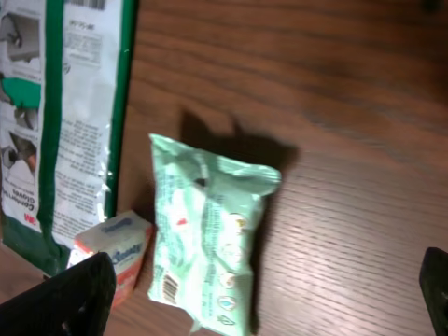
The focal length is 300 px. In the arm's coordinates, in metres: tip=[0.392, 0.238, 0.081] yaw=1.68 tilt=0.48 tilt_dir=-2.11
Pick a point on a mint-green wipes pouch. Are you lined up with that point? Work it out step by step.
Mint-green wipes pouch: at (211, 237)
Where the gripper would land: (321, 205)
Offset right in the picture ≈ -0.055 m
Offset up in the picture ≈ -0.016 m
Picture right, in the arm's axes = (cos(yaw), sin(yaw)) = (cos(1.68), sin(1.68)) = (-0.109, 0.994)
Picture up, in the arm's axes = (-sin(yaw), cos(yaw)) = (-0.994, -0.109)
Move = offset right · picture right + offset up · picture up = -0.055 · (-0.109, 0.994) + (-0.016) · (-0.994, -0.109) = (0.022, -0.053) m
Goal = tip + move = (0.392, 0.238) + (0.022, -0.053) = (0.414, 0.185) m
Length of the move = √(0.022² + (-0.053)²) = 0.057 m
Lined up (within 0.02 m)? 0.057 ≥ 0.02, so no
